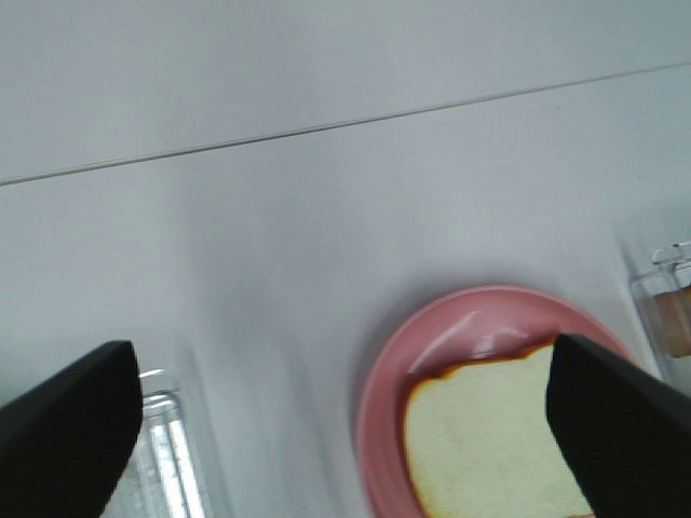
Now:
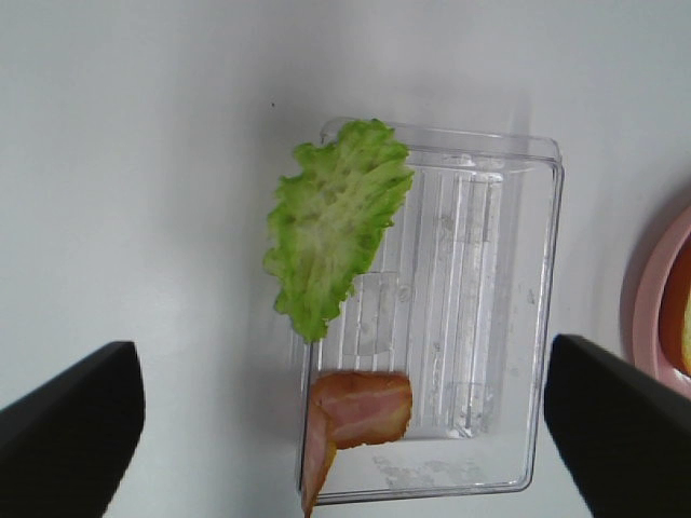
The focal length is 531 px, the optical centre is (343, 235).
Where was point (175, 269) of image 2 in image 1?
out of view
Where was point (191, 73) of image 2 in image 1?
out of view
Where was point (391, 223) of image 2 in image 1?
hidden
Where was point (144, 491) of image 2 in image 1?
out of view
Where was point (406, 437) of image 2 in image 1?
out of view
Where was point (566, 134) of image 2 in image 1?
[233, 333]
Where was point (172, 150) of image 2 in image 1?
out of view
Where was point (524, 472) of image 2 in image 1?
out of view
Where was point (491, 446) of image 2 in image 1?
out of view
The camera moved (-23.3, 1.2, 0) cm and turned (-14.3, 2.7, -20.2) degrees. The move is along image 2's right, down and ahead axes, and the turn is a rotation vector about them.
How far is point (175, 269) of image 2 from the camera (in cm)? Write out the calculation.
In image 1: out of view, so can't triangulate
Depth by eye ≈ 29.5 cm
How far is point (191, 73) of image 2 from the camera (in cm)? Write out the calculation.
In image 1: out of view, so can't triangulate
Depth by eye ≈ 28.9 cm
